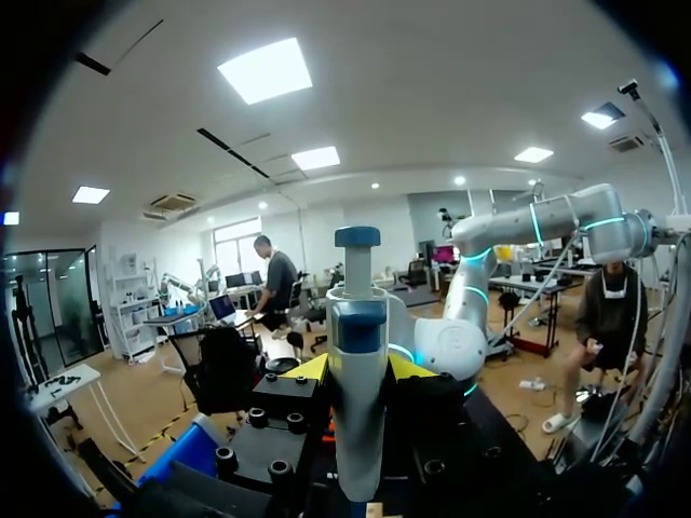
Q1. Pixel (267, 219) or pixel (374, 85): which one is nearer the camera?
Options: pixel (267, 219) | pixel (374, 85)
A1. pixel (374, 85)

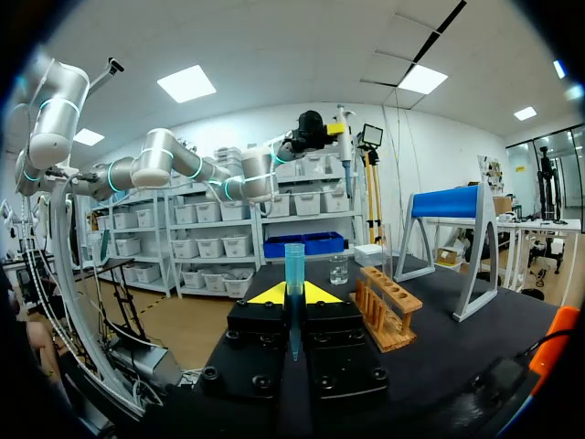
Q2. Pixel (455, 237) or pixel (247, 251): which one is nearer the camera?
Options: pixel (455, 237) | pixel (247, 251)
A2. pixel (247, 251)

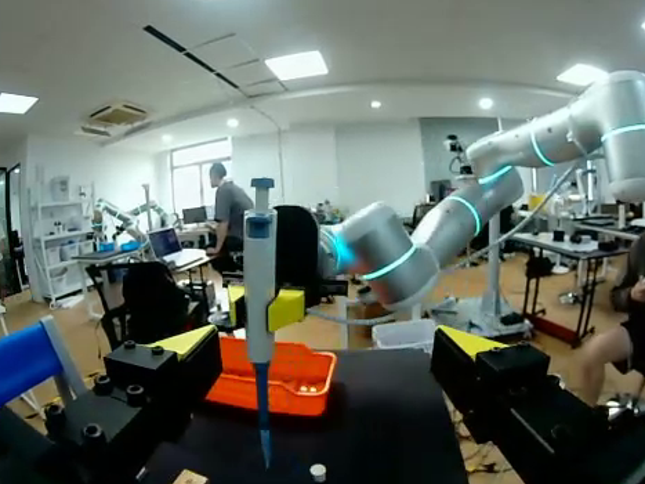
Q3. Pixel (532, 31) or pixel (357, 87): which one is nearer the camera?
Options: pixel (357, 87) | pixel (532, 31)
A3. pixel (532, 31)

